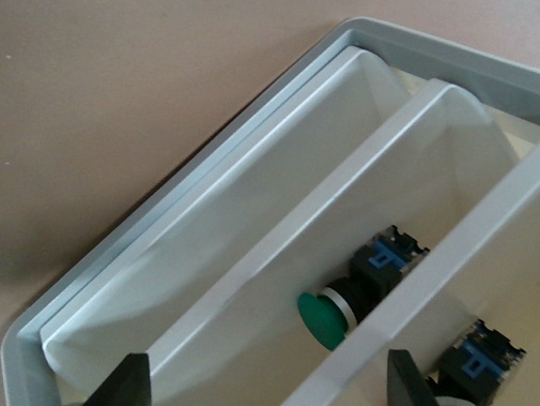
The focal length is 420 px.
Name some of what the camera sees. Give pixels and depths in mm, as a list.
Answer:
- drawer (464, 238): 161 mm
- green-capped button (325, 317): 216 mm

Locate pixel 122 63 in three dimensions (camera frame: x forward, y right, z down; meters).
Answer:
(0.205, -0.071, -0.068)

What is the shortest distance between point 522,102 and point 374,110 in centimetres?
10.1

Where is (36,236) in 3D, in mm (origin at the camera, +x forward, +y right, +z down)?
(230, -125, 18)

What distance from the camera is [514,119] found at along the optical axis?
0.617 feet

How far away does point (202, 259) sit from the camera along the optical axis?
26.1 centimetres

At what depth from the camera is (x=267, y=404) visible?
0.846 ft

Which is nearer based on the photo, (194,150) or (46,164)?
(46,164)

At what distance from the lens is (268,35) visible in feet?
0.778

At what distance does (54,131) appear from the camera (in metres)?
0.206

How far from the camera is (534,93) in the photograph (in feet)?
0.560

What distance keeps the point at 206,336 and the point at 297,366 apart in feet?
0.290

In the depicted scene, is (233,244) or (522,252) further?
(233,244)

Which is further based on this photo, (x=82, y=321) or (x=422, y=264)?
(x=82, y=321)

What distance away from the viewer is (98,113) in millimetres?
212

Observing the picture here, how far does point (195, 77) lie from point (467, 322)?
0.198m

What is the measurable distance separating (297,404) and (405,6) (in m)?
0.258

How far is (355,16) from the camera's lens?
0.260 metres
